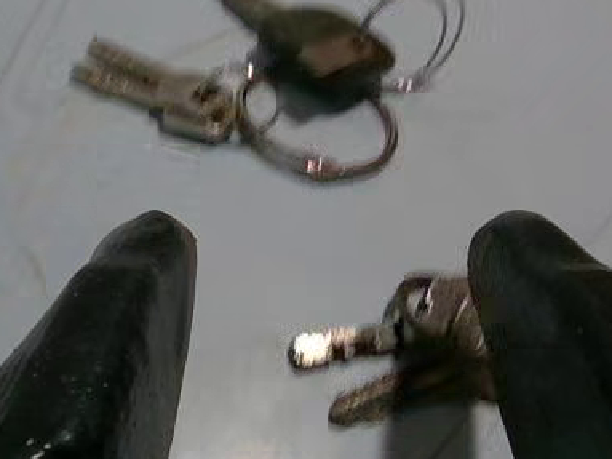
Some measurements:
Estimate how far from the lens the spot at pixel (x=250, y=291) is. 121 millimetres
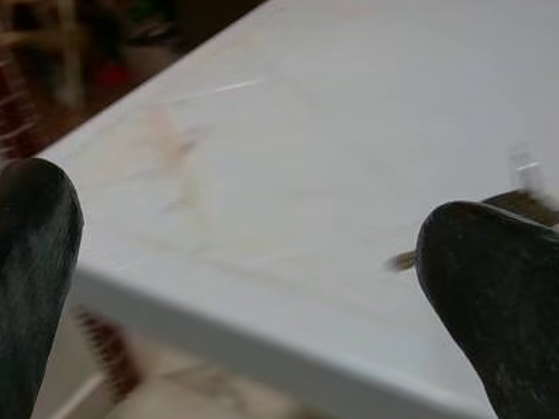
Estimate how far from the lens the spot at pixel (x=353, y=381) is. 234 millimetres
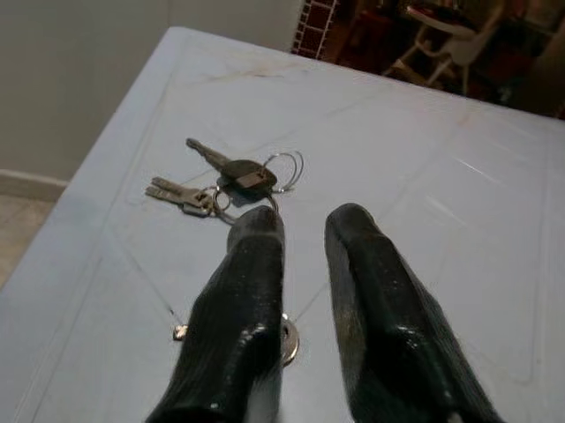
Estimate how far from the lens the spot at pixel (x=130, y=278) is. 161 millimetres
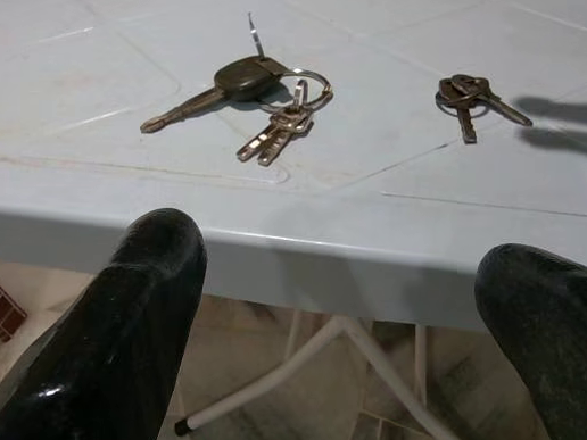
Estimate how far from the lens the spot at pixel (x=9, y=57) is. 304 millimetres
